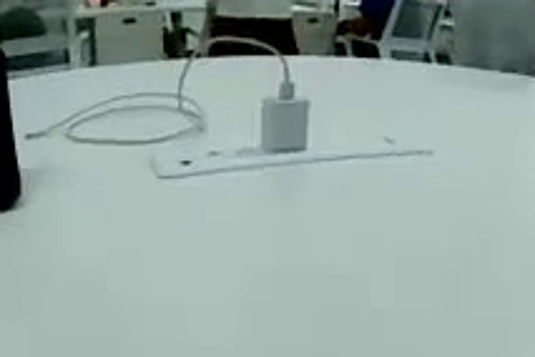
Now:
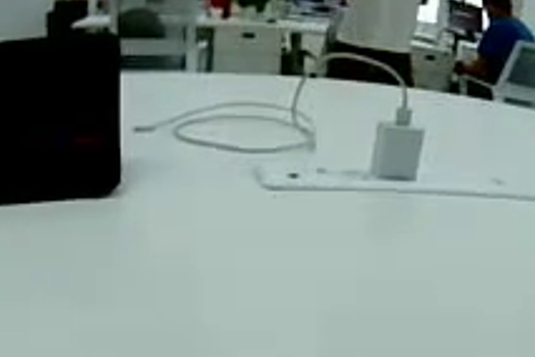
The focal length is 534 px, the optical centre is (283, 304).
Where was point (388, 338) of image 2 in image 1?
[297, 307]
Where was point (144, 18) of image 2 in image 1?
[23, 17]
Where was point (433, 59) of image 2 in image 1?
[316, 21]
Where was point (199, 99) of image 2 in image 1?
[87, 96]
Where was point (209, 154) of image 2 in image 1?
[104, 151]
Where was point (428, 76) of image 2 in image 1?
[312, 40]
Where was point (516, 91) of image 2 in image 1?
[401, 44]
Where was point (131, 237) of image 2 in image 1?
[41, 246]
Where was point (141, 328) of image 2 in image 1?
[65, 333]
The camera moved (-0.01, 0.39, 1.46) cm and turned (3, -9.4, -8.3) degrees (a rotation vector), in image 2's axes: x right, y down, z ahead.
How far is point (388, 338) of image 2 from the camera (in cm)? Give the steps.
Same point in image 1: (297, 307)
Lens distortion: small
With the camera's turn undone = (297, 307) rotated by (-3, 9.4, 8.3) degrees = (383, 344)
Parallax in y = 344 - 338 = 6 px, too small to triangulate
Estimated depth: about 27.2 cm
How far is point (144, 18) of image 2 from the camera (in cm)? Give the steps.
Same point in image 1: (23, 17)
Lens distortion: too large to triangulate
Estimated depth: about 258.7 cm
